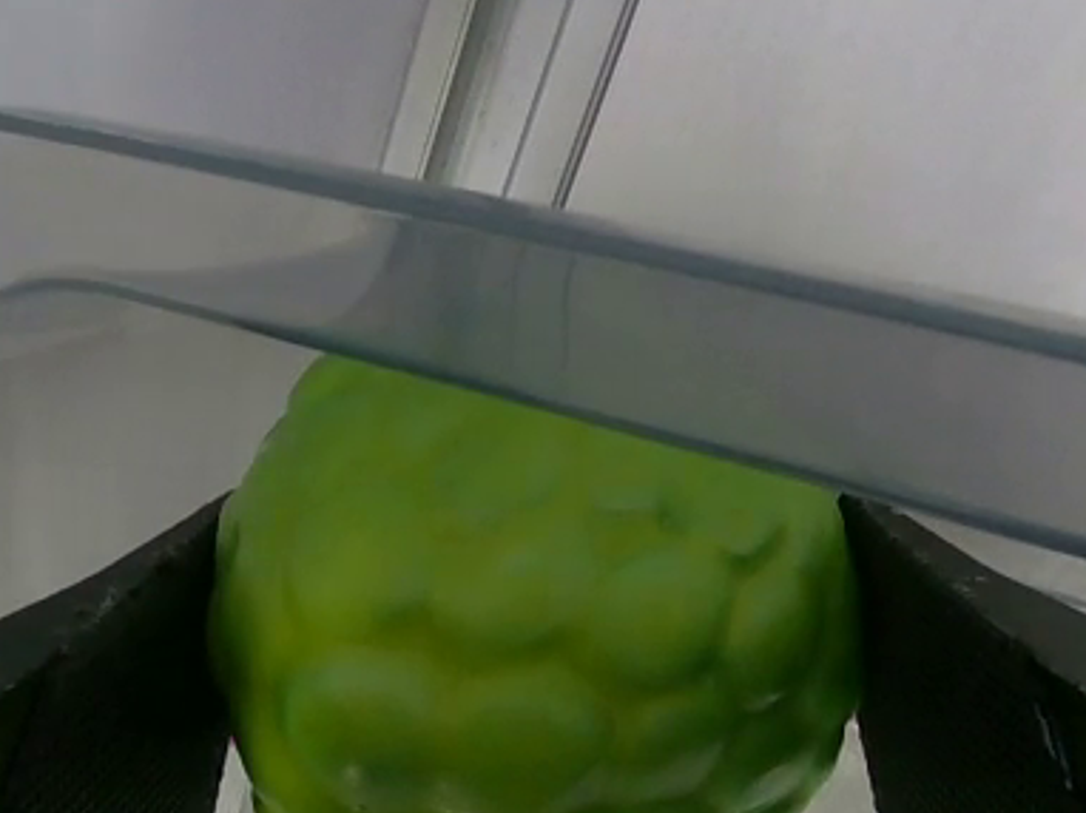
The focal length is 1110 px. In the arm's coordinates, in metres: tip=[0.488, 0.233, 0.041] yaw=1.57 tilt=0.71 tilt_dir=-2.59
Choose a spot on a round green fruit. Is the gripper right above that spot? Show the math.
Round green fruit: at (535, 643)
Where the gripper would land: (544, 513)
Offset right in the picture ~ 0.020 m
Offset up in the picture ~ 0.008 m (as if seen from straight overhead; perspective puts the point's pixel below the landing spot)
Picture right, in the arm's axes = (cos(yaw), sin(yaw)) = (cos(1.57), sin(1.57)) = (0.001, 1.000)
Picture up, in the arm's axes = (-sin(yaw), cos(yaw)) = (-1.000, 0.001)
Move = offset right * picture right + offset up * picture up = 0.020 * (0.001, 1.000) + 0.008 * (-1.000, 0.001) = (-0.008, 0.020) m
Goal = tip + move = (0.488, 0.233) + (-0.008, 0.020) = (0.480, 0.253) m
Length of the move = sqrt((-0.008)**2 + 0.020**2) = 0.022 m
Lined up (within 0.02 m)? 0.022 >= 0.02, so no
